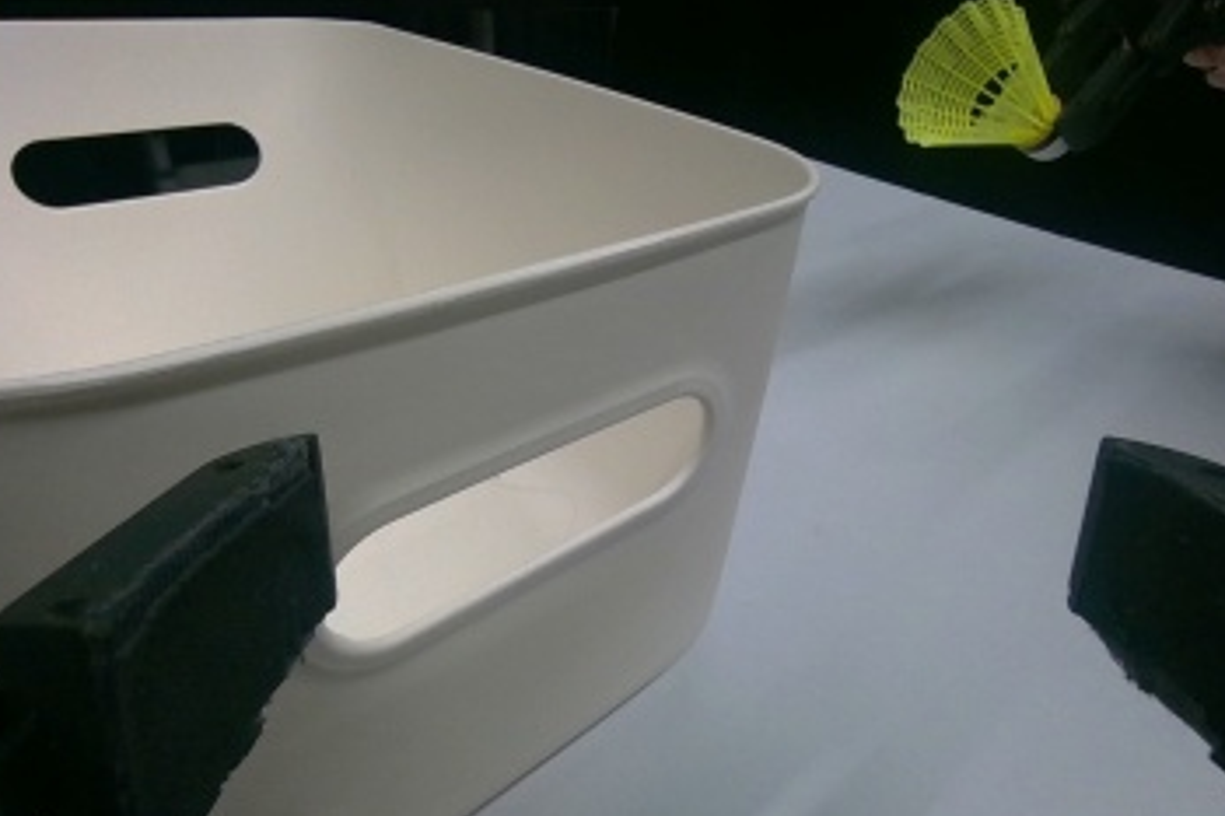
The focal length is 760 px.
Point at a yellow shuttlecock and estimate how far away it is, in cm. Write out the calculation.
Pixel: (974, 99)
Edges: (909, 68), (1042, 72)
Apparent size = sqrt((1042 - 909)**2 + (72 - 68)**2) = 133 px
True size ~ 5.4 cm
Distance = focal length * true size / apparent size = 760 * 5.4 / 133 = 30.9 cm
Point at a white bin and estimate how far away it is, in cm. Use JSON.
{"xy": [477, 288], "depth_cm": 11.3}
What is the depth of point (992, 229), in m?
0.60
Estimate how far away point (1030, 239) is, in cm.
58.3
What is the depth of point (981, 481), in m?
0.33
